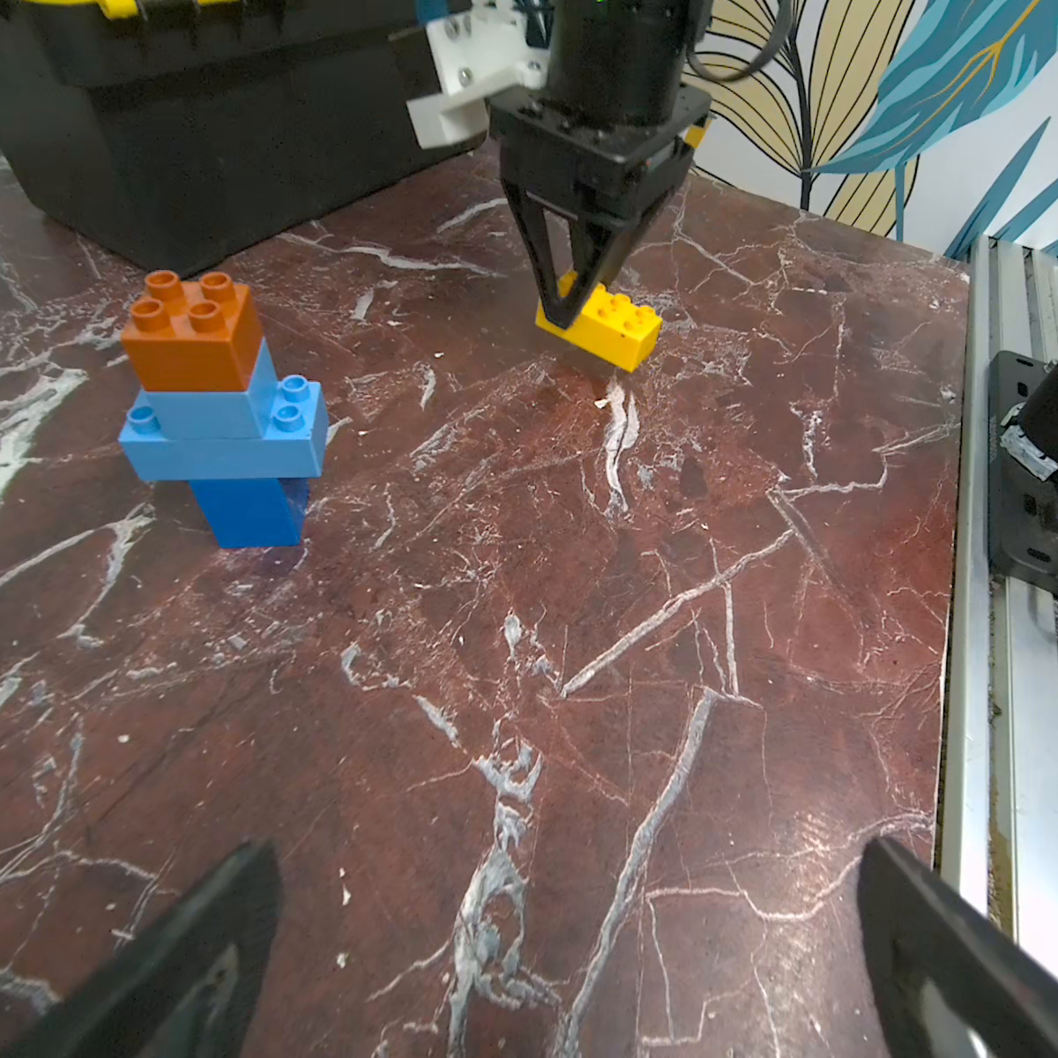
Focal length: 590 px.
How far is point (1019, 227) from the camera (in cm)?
54.8
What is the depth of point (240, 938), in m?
0.084
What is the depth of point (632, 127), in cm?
24.9
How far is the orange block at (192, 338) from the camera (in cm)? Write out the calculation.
Real size ≈ 3.4 cm
Edges: (192, 282), (192, 391)
Size in pixels = 391 - 282 = 109 px
Depth = focal length × real size / size in pixels = 590 × 3.4 / 109 = 18.4 cm
